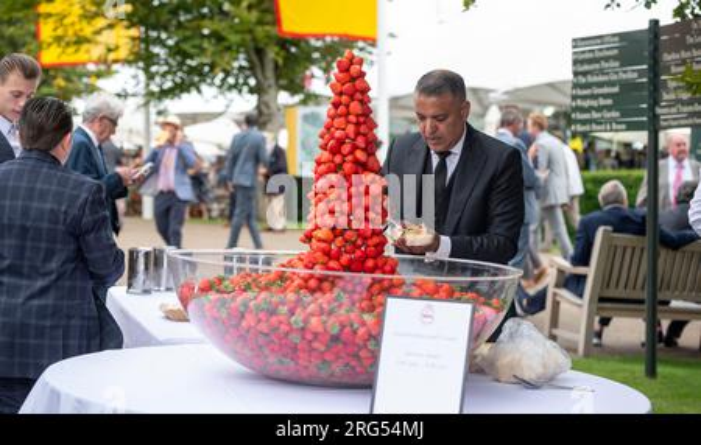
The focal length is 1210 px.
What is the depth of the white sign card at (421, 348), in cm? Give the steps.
Edge pixels: (419, 298), (419, 413)
True size: about 24.0 cm
Size in pixels = 413 - 298 = 115 px
Depth = focal length * true size / size in pixels = 1210 * 24.0 / 115 = 252.5 cm
